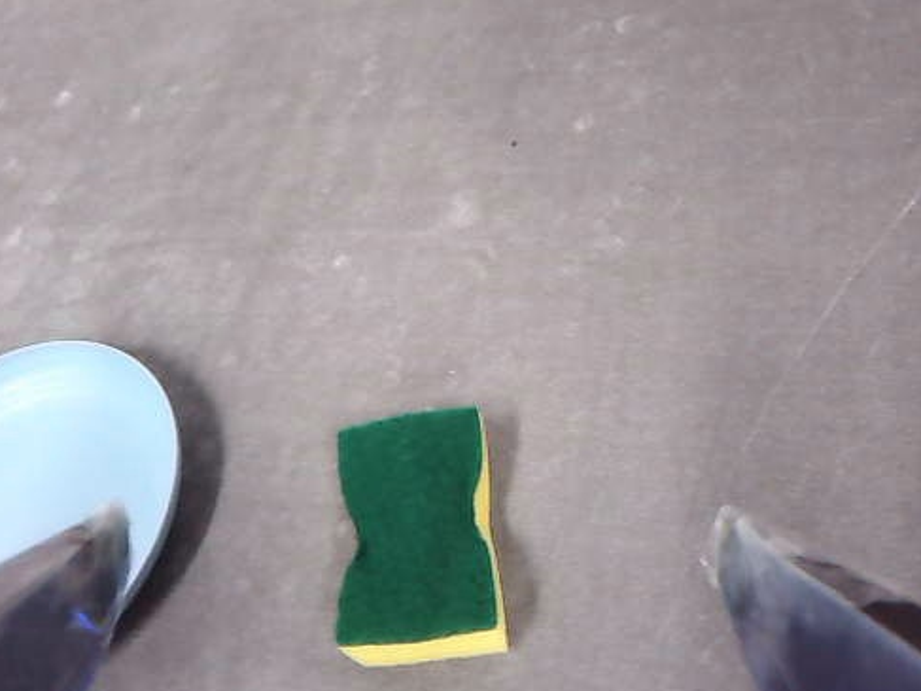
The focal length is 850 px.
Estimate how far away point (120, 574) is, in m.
0.124
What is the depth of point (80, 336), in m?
0.512
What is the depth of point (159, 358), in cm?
48.5
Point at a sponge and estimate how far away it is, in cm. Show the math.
Position in the image: (422, 599)
Edge pixels: (399, 417), (424, 658)
Size in the image = √((424 - 399)² + (658 - 417)²) = 242 px
Physical size ≈ 10.2 cm
Distance from the camera = focal length × physical size / size in the image = 850 × 10.2 / 242 = 35.8 cm
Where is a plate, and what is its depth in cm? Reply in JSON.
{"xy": [53, 432], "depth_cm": 46.8}
